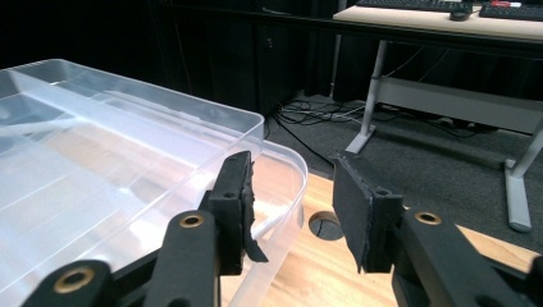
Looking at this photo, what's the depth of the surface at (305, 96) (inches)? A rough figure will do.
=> 87 inches.
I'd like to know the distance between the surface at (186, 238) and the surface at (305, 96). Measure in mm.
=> 2212 millimetres.
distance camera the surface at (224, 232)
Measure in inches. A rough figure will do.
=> 3 inches.
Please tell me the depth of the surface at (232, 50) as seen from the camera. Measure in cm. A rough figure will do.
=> 153 centimetres.
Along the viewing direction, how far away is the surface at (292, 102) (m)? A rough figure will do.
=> 2.12 metres.
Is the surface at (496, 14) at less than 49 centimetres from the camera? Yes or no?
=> No.
